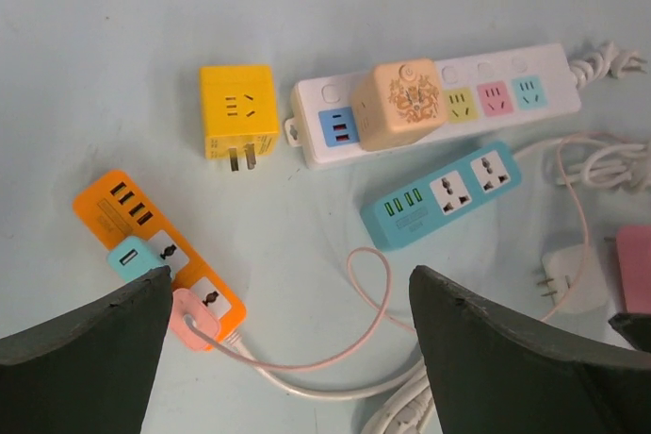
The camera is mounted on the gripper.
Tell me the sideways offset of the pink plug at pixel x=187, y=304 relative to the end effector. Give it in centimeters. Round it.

It comes to 7 cm to the left.

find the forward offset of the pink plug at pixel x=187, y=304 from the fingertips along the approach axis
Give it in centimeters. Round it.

Around 6 cm forward.

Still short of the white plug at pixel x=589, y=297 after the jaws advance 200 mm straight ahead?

Nope.

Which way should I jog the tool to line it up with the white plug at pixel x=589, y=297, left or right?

right

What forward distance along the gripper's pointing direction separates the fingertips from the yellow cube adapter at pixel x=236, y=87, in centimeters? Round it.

21 cm along the approach axis.

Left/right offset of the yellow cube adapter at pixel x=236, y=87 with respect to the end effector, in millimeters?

I'd say 43 mm to the left.

